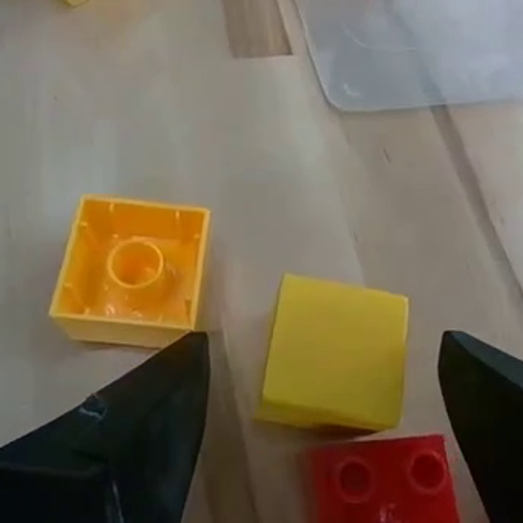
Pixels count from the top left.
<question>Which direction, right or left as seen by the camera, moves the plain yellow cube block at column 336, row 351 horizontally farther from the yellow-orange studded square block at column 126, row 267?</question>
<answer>Right.</answer>
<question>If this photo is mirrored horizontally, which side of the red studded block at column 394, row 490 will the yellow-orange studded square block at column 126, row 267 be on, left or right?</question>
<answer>Right.</answer>
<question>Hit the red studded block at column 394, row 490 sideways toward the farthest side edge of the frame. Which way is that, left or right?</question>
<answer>Left.</answer>
